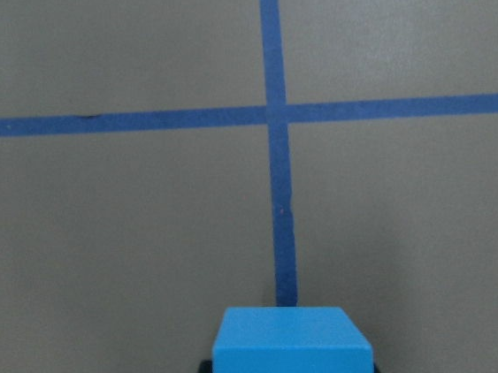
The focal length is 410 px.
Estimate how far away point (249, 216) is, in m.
0.187
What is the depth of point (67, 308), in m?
0.183
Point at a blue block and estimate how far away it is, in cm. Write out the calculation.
Pixel: (282, 339)
Opposite edges: (216, 340), (365, 340)
Size in the image = 365 - 216 = 149 px
Actual size ≈ 4.8 cm
Depth = focal length * actual size / size in the image = 410 * 4.8 / 149 = 13.2 cm
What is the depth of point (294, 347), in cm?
12.4
